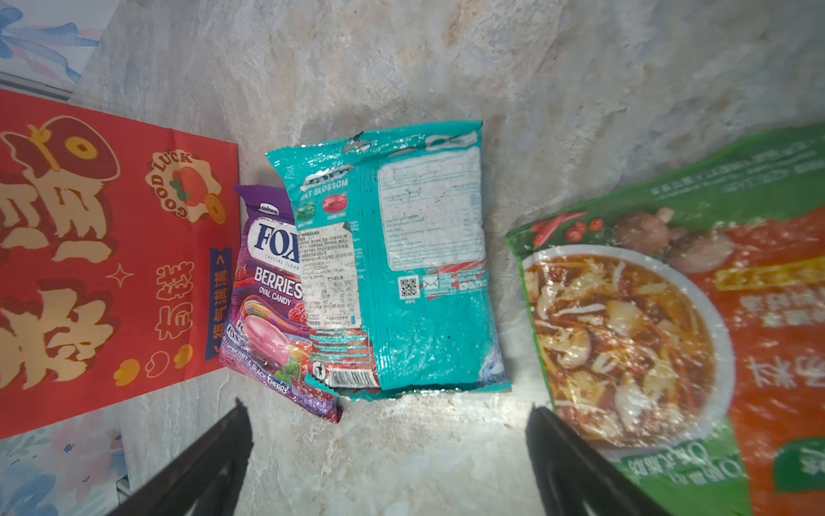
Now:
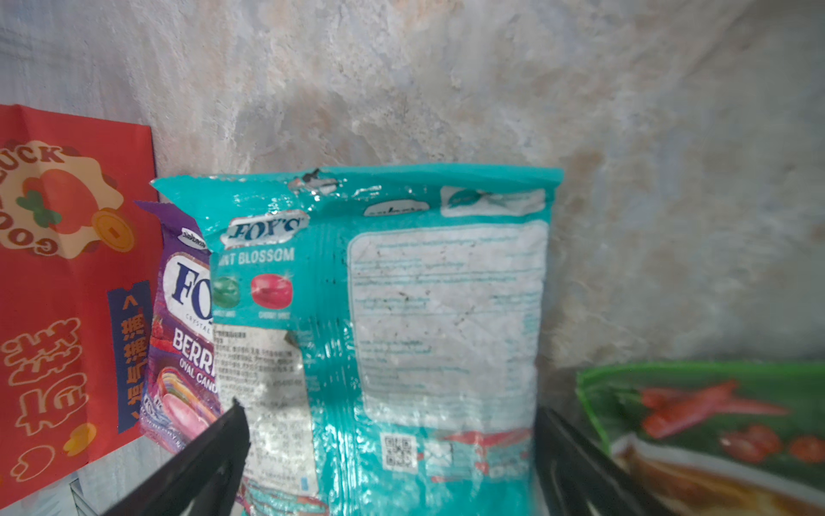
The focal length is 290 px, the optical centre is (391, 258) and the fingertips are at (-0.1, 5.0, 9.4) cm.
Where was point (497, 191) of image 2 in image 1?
[453, 135]
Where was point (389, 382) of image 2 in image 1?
[402, 242]
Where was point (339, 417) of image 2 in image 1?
[373, 272]
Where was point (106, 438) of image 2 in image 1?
[197, 362]
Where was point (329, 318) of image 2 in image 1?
[368, 210]
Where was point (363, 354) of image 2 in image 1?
[387, 228]
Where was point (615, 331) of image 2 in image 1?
[523, 206]
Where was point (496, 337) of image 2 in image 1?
[457, 208]
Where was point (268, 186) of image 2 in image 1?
[333, 149]
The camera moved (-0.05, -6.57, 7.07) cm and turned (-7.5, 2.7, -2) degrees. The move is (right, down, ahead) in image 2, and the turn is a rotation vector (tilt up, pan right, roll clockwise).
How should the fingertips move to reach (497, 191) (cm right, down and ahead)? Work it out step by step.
Same point in image 1: (453, 135)
Lens distortion: small, but non-square pixels can throw off triangulation
Depth by eye: about 8.1 cm
Right of the camera = (x - centre x) * depth / focal length = (497 - 391) * 8.1 / 290 = 3.0 cm
Down from the camera = (y - centre y) * depth / focal length = (191 - 258) * 8.1 / 290 = -1.9 cm
From the fingertips = (right, down, depth) - fingertips = (3.0, -1.9, 8.1) - (-0.1, 5.0, 9.4) = (3.1, -6.9, -1.3) cm
Is that point where the fingertips would close? no
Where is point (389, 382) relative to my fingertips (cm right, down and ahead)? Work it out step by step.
Same point in image 1: (402, 242)
Lens distortion: small
With the camera's turn undone = (402, 242) rotated by (7.5, -2.7, 2) degrees = (390, 204)
Shift in y = 204 - 382 = -178 px
Pixels from centre = 204 - 258 = -54 px
Depth = (focal length * move down - pixels from centre * move ahead) / shift = (290 * (-6.57) - (-54) * 7.07) / (-178) = (-1905.3 - (-381.78)) / (-178) = -1523.52 / (-178) = 8.6 cm
Right of the camera: about 0.0 cm
Down from the camera: about 3.4 cm
From the fingertips = (right, down, depth) - fingertips = (0.0, 3.4, 8.6) - (-0.1, 5.0, 9.4) = (0.1, -1.6, -0.8) cm
Is that point where the fingertips would close? maybe
